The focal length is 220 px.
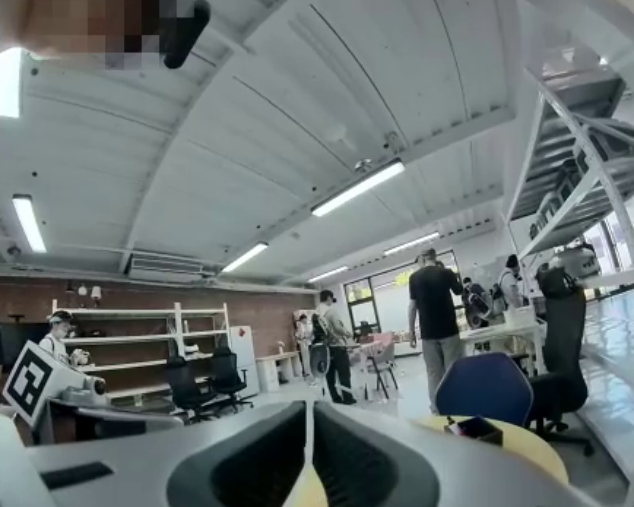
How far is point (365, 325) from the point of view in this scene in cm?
507.3

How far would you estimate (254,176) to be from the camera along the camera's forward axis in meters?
2.570

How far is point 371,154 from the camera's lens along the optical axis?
8.500 ft

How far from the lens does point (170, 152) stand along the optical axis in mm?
1704

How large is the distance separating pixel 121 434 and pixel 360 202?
12.169 ft

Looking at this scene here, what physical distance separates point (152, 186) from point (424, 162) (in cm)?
329.9

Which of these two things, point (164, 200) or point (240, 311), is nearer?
point (164, 200)

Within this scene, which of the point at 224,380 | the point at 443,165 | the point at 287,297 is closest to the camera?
the point at 443,165

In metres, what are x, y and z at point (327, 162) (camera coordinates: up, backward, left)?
(1.101, -2.654, -0.135)

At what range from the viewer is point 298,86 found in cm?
168.9

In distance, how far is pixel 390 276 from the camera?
17.045ft

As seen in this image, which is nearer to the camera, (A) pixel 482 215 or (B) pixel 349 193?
(B) pixel 349 193

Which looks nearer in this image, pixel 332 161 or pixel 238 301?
pixel 332 161

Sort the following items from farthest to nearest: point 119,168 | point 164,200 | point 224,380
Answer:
point 224,380
point 164,200
point 119,168

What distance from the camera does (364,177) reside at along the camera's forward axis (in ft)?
7.984

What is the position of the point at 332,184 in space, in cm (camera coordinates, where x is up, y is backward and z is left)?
(95.1, -305.8, -21.2)

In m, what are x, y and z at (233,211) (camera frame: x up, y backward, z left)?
(0.634, -3.093, 1.200)

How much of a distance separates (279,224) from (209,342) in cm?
299.2

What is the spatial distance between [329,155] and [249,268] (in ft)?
11.339

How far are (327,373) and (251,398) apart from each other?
2132mm

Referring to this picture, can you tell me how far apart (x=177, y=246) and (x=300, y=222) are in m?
2.195

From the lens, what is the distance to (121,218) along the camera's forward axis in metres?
2.439

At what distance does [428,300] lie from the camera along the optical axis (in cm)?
195.4
